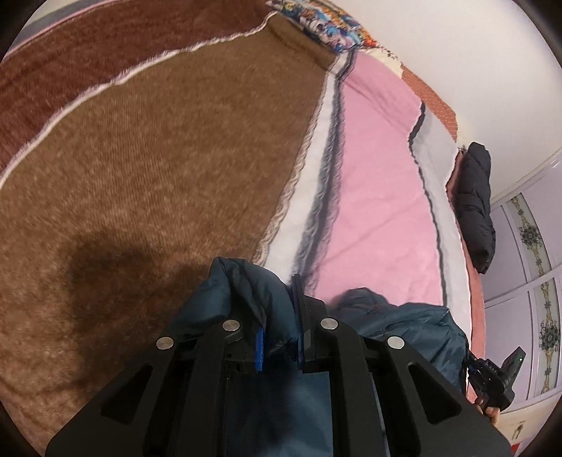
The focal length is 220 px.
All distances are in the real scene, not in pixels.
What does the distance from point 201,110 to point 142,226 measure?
166 mm

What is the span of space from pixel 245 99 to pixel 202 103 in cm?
7.5

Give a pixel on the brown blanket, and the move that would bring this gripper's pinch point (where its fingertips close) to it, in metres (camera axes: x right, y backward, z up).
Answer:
(158, 158), offset (-0.116, -0.046, 0.105)

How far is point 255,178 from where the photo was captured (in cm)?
22.8

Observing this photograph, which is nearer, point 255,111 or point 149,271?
point 149,271

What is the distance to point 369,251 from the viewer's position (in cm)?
27.4

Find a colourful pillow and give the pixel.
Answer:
[330,25]

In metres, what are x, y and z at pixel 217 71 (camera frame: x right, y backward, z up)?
(-0.104, -0.280, 0.267)

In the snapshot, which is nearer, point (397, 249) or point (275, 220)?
point (275, 220)

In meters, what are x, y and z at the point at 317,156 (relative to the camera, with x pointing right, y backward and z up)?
(0.054, -0.301, 0.109)

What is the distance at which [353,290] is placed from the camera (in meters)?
0.220

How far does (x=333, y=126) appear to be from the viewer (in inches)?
14.75

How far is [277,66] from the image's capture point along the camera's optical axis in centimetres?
39.5

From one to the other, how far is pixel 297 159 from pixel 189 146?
0.139 meters

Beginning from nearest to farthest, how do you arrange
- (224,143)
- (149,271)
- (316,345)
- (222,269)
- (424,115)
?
1. (316,345)
2. (222,269)
3. (149,271)
4. (224,143)
5. (424,115)

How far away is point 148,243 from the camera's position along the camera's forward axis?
0.147 metres

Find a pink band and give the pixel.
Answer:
(379, 183)

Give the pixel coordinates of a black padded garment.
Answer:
(475, 207)

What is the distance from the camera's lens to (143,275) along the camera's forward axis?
13.5 centimetres

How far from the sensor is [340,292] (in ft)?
0.732

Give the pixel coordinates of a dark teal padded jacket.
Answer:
[253,291]

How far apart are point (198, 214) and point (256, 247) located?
6.0 centimetres
